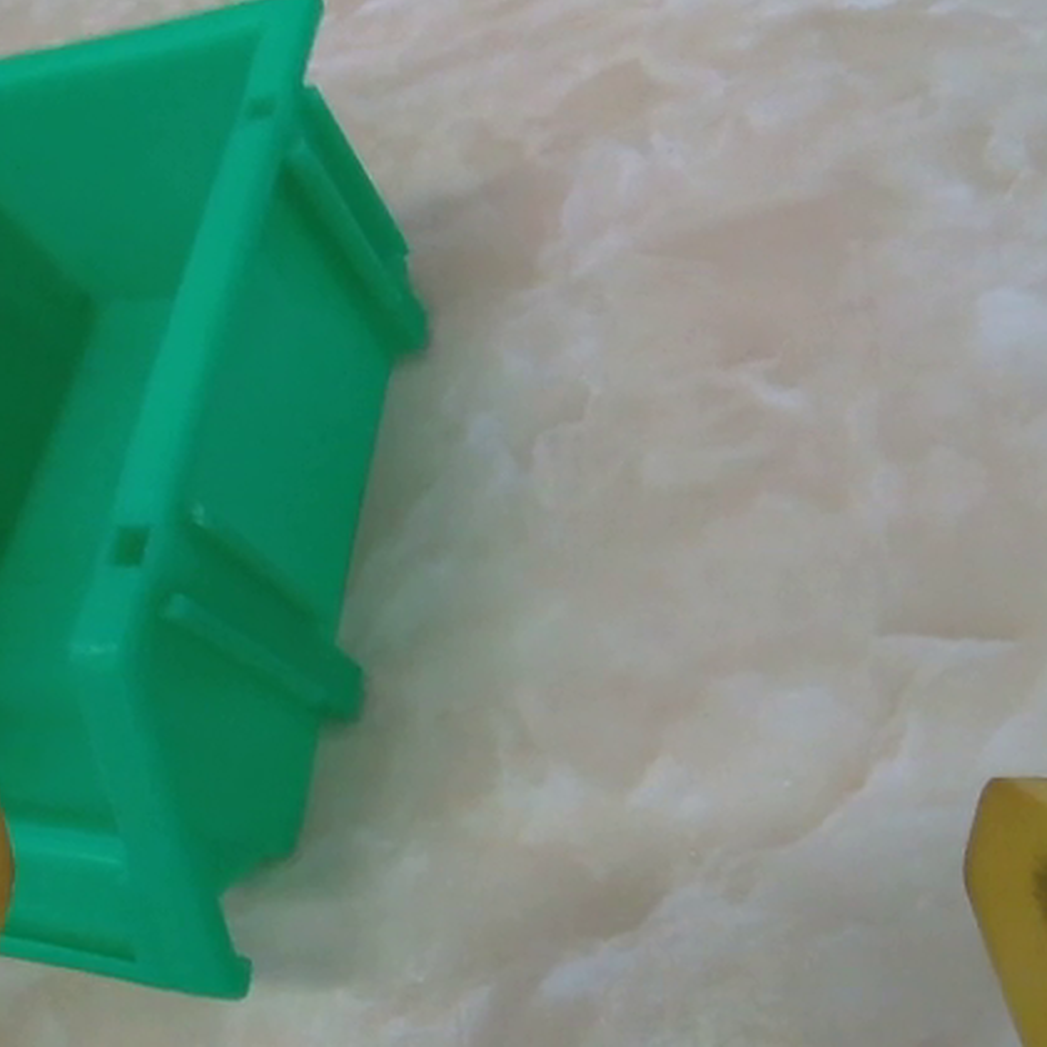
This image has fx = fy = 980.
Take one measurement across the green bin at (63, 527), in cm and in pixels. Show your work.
Physical size ≈ 18.4 cm
Edges: (56, 51), (56, 963)
Apparent size = 963 − 51 = 912 px
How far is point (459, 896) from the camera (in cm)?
17.8
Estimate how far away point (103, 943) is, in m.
0.16
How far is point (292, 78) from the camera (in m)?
0.19
